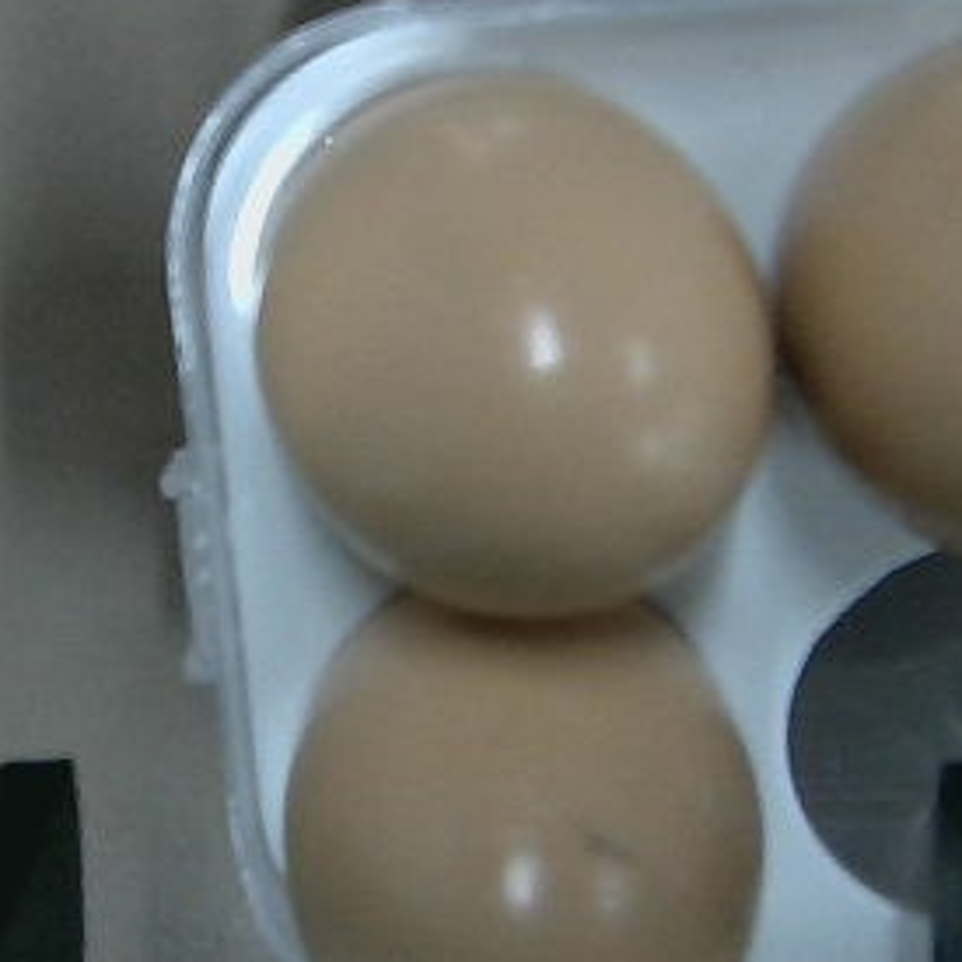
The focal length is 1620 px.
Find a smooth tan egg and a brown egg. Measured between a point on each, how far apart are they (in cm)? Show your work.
Smooth tan egg: pixel (515, 351), depth ~ 11.8 cm
Brown egg: pixel (522, 806), depth ~ 12.8 cm
Gap across the image ~ 3.6 cm
Depth gap = 12.8 - 11.8 = 1.0 cm
Total distance = sqrt(gap across the image**2 + depth gap**2) = sqrt(3.6**2 + 1.0**2) = 3.7 cm
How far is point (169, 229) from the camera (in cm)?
17.4
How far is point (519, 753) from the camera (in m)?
0.13
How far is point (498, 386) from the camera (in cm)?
11.8
